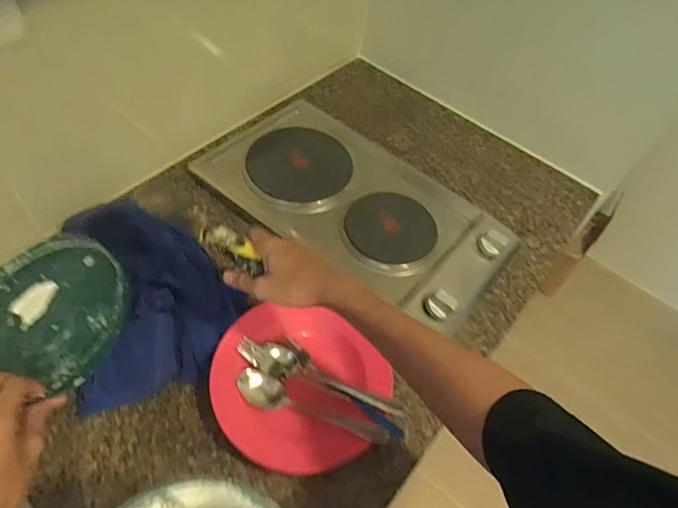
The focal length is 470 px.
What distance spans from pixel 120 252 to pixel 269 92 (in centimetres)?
57.9

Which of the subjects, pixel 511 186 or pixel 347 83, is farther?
pixel 347 83

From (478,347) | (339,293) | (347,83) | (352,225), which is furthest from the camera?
(347,83)

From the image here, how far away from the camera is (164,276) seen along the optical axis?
60.7cm

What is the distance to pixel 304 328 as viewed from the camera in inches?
24.40

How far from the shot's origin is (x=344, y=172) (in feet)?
2.611

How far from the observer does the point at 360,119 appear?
0.908 m

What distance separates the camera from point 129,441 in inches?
21.06

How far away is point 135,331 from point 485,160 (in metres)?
0.666

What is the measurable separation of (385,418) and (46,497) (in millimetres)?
371

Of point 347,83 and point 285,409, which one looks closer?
point 285,409

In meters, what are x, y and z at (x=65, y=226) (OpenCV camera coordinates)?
(-0.390, -0.039, 0.664)

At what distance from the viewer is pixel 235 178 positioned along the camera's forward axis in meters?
0.764

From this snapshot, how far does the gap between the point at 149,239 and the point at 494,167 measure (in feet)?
2.005

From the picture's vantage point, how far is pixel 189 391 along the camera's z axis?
22.54 inches

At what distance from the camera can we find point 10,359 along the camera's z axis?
1.490ft

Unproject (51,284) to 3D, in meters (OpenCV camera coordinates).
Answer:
(-0.296, 0.031, 0.480)

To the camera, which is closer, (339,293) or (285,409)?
(339,293)

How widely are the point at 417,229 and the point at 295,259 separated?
1.105 ft

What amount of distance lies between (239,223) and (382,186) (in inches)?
9.59

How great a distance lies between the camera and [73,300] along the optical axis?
1.532ft

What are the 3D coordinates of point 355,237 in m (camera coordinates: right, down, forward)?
(0.026, -0.025, 0.714)

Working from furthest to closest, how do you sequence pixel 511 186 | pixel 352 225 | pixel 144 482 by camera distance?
1. pixel 511 186
2. pixel 352 225
3. pixel 144 482
